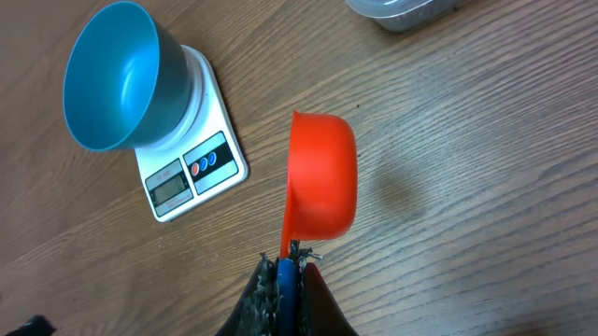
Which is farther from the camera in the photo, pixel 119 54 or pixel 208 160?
pixel 119 54

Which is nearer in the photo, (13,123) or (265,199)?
(265,199)

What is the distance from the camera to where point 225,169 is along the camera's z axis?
35.3cm

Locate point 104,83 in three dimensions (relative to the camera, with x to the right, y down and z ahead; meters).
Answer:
(-0.250, -0.108, 0.391)

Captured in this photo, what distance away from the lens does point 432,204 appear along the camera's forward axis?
269 millimetres

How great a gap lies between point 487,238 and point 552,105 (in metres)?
0.118

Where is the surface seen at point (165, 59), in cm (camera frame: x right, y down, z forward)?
(-13.1, -10.7, 30.2)

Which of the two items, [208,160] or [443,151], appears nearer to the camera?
[443,151]

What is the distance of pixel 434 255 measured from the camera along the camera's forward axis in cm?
26.4

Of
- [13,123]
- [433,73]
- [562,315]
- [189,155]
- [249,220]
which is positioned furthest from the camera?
[13,123]

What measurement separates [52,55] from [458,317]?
0.783m

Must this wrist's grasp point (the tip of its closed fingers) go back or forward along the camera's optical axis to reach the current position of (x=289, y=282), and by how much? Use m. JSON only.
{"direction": "back", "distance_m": 0.019}

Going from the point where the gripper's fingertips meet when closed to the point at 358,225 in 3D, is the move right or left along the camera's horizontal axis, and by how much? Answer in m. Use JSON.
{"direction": "right", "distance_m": 0.061}

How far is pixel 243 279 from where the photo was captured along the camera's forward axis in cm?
34.6

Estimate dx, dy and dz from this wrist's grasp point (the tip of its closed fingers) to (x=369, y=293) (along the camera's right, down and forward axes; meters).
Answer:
(0.069, 0.085, 0.190)

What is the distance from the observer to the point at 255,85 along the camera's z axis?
1.207ft

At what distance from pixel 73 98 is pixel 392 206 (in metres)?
0.391

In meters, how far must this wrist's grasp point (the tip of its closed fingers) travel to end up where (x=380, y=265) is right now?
0.212

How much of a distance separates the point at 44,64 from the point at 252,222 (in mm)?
586

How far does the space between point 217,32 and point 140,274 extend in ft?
1.146

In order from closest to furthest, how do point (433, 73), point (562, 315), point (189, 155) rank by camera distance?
point (562, 315), point (433, 73), point (189, 155)

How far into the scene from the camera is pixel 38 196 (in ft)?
1.828

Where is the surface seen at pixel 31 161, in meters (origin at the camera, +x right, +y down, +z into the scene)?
(-0.515, -0.010, 0.584)

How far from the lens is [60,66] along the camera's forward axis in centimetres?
57.5

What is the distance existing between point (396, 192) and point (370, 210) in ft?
0.098

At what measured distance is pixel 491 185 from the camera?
25.1cm

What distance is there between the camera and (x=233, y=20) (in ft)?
1.297
